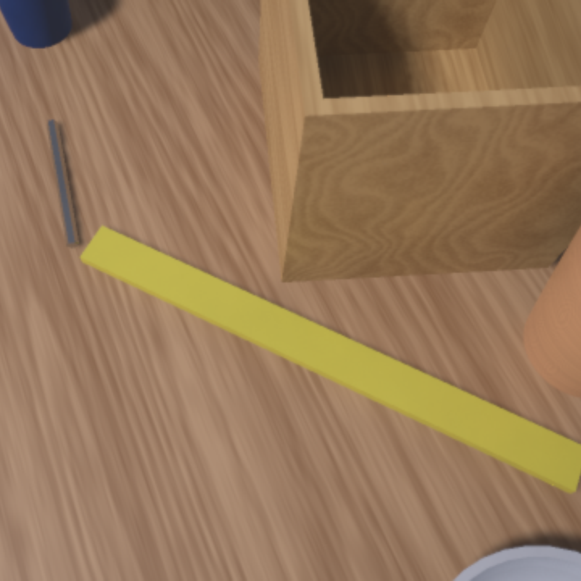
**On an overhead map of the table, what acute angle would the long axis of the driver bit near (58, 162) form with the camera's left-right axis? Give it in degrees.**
73°

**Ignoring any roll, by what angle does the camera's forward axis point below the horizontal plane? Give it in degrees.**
64°

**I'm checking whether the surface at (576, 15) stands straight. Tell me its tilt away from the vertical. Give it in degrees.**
0°

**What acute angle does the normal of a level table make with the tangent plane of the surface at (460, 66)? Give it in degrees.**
90°

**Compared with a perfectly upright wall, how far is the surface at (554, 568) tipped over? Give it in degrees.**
30°

